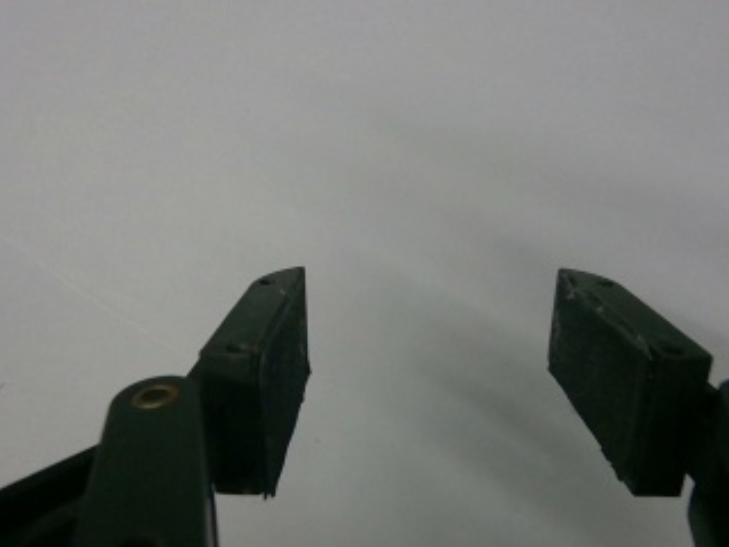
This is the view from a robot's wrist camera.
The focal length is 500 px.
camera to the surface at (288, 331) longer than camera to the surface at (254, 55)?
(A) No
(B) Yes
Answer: A
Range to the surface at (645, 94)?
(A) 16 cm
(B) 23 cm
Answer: A
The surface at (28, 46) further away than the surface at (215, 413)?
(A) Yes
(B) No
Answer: A
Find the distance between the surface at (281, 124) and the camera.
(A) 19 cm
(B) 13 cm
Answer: A
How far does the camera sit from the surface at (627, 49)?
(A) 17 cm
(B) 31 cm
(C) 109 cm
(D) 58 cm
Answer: A
